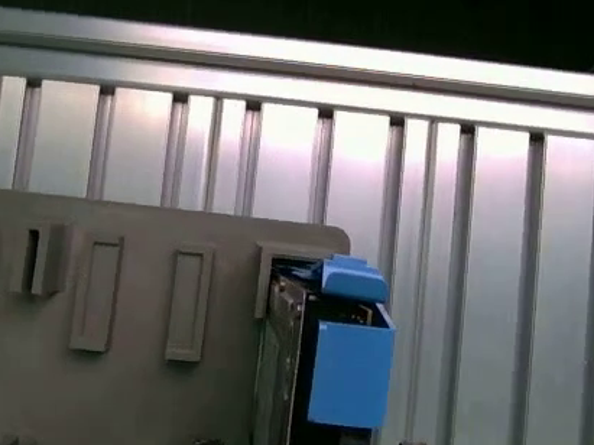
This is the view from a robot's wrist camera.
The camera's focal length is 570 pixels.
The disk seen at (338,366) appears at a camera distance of 6 inches.
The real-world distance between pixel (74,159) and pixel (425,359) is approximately 9 inches.
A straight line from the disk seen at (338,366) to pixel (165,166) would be 7 inches long.
